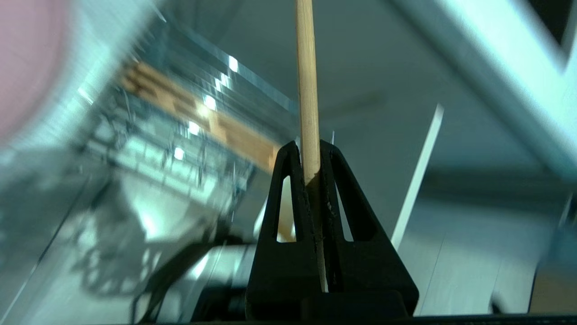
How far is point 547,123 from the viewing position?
1.566 ft

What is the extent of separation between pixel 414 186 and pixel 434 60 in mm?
200

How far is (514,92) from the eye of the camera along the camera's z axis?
1.422 ft

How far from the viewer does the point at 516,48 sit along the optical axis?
433 mm

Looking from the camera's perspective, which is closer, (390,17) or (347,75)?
(390,17)

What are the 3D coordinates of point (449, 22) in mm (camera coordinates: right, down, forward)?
(208, -185, 370)

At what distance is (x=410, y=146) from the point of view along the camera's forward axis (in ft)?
1.40

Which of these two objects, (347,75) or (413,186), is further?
(347,75)

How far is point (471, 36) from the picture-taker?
0.38 meters

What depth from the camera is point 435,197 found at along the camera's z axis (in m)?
0.82

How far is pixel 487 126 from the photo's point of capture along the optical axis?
1.775 ft

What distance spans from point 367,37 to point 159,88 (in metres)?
0.34

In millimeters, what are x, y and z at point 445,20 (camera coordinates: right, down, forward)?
(203, -188, 369)

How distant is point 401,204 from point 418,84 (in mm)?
239

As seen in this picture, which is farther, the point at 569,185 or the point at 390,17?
the point at 569,185

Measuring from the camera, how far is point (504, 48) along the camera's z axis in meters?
0.42

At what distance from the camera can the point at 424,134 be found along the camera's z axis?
1.366 ft

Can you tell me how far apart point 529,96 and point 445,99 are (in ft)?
0.39

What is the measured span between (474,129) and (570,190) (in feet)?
0.74

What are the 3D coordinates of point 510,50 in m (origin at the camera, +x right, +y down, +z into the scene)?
(0.331, -0.172, 0.425)

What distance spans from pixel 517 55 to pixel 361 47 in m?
0.23
